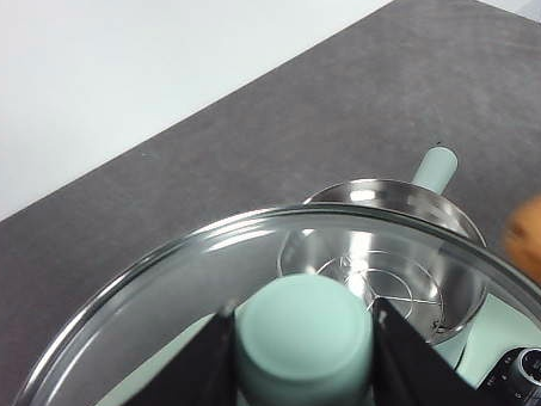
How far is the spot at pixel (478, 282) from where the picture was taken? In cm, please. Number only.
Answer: 16.2
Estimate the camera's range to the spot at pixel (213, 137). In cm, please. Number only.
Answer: 72.7
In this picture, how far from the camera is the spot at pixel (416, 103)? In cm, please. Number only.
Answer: 75.6
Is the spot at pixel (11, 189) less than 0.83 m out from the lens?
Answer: Yes.
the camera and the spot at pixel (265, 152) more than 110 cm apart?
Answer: No.
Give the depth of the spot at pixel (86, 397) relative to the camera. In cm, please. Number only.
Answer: 15.6
